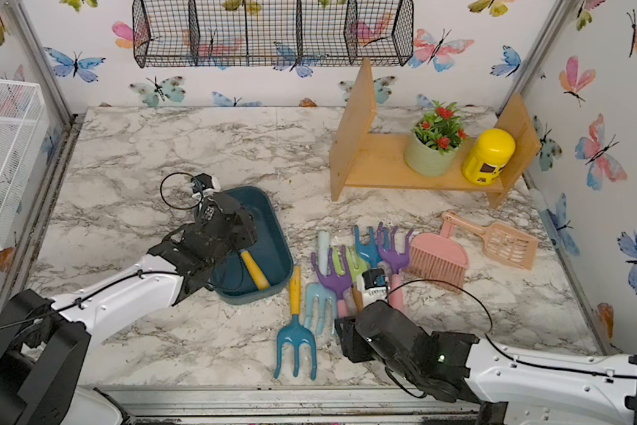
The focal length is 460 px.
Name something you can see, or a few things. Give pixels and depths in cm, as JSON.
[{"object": "teal fork yellow handle", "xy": [296, 336], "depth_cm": 85.2}, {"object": "teal shovel yellow handle", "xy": [261, 282], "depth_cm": 91.1}, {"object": "wooden shelf", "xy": [360, 158], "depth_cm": 104.7}, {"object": "potted red flower plant", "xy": [436, 139], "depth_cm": 92.1}, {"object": "pink dustpan scoop", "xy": [519, 249], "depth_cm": 98.2}, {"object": "teal plastic storage box", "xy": [272, 251], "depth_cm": 96.6}]
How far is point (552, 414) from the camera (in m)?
0.586
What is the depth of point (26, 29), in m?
1.030
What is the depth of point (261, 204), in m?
1.002
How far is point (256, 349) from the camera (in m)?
0.858
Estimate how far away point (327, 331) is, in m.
0.875
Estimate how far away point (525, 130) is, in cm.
91.5
